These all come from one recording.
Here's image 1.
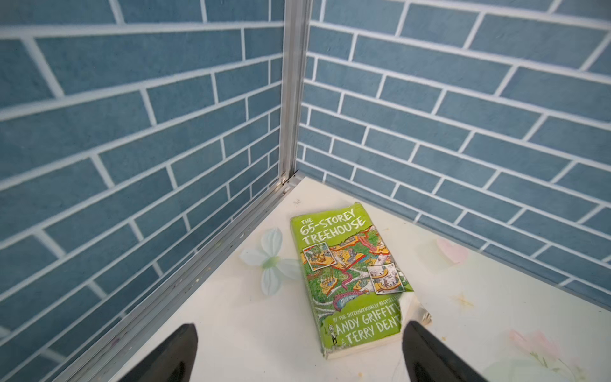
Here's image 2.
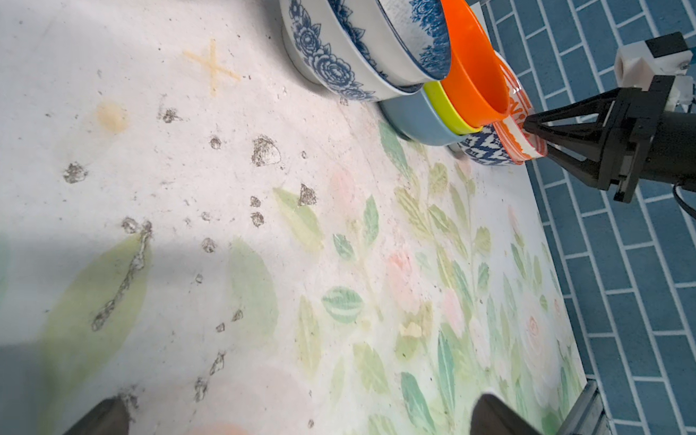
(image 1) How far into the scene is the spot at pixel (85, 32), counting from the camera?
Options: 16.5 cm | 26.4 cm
16.5 cm
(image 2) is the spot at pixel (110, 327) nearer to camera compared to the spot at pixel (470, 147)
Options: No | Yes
Yes
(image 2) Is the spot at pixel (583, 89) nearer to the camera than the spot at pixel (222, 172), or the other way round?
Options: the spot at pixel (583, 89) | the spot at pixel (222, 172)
the spot at pixel (222, 172)
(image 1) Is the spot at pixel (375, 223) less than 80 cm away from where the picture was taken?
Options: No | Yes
Yes
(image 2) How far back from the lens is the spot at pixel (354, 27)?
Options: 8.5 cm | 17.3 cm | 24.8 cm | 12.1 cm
17.3 cm
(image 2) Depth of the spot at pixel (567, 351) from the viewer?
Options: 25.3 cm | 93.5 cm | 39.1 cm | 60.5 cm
60.5 cm
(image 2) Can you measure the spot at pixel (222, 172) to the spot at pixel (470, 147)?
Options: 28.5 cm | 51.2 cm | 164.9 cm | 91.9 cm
28.5 cm
